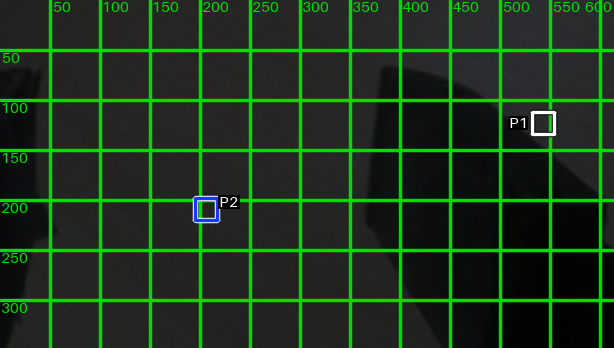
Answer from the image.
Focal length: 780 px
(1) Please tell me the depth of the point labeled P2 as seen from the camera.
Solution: Approximately 24.2cm.
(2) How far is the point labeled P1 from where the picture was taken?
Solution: The point labeled P1 sits about 29.2cm away.
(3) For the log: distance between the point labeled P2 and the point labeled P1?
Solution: They're about 12.4cm apart.
